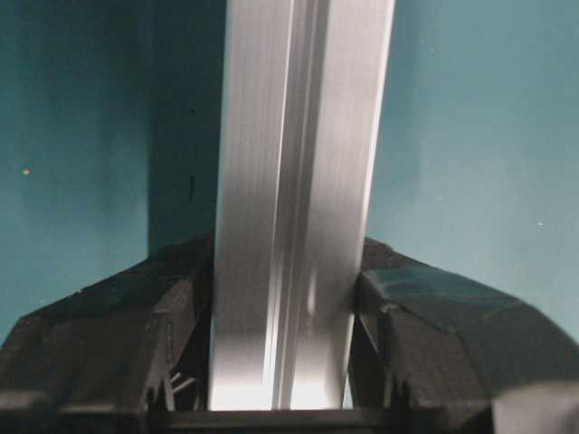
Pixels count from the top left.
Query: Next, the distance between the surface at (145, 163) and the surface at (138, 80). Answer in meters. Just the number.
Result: 0.024
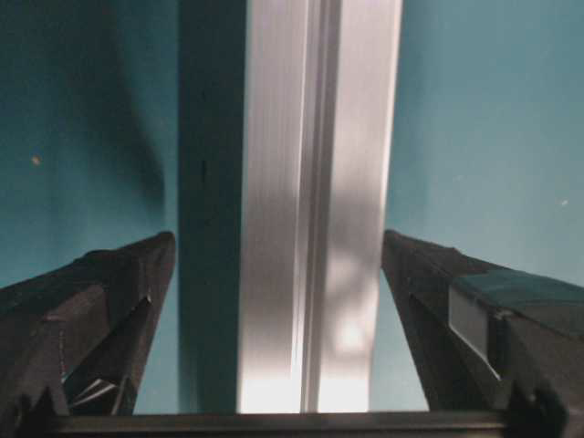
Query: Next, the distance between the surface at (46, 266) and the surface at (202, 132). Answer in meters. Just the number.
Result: 0.064
